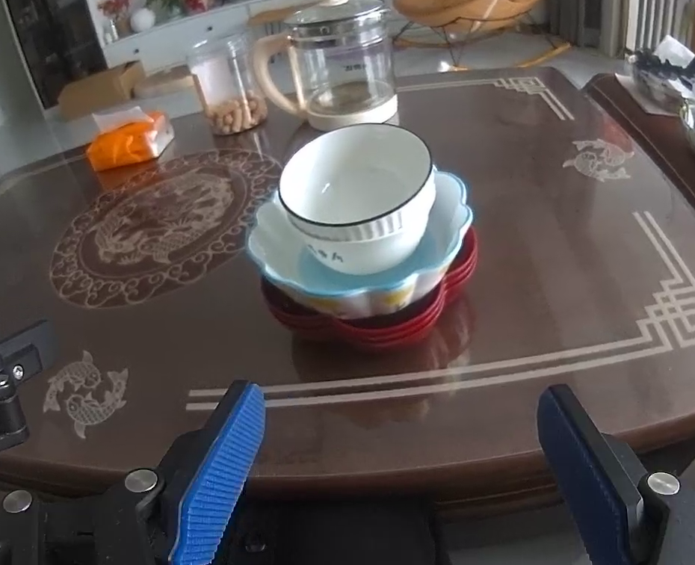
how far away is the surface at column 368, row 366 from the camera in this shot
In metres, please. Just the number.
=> 0.364
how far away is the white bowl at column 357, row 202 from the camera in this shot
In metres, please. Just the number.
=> 0.349
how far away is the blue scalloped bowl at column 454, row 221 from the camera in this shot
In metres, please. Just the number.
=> 0.333
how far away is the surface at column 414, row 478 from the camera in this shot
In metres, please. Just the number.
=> 0.294
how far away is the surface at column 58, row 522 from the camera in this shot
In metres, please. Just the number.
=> 0.080
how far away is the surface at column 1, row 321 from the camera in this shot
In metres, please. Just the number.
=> 0.496
